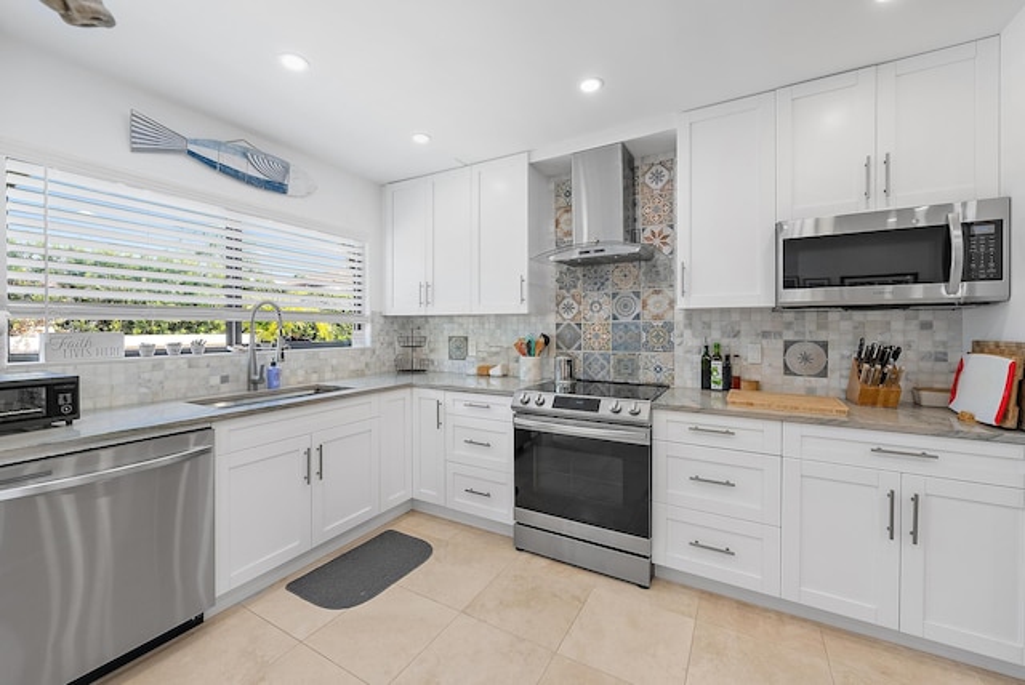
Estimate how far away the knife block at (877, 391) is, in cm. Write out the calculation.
Edge pixels: (846, 386), (901, 386)
True size ~ 26.2 cm
Size in the image = 901 - 846 = 55 px
Focal length ~ 430 px
Distance = focal length * true size / size in the image = 430 * 26.2 / 55 = 204.8 cm
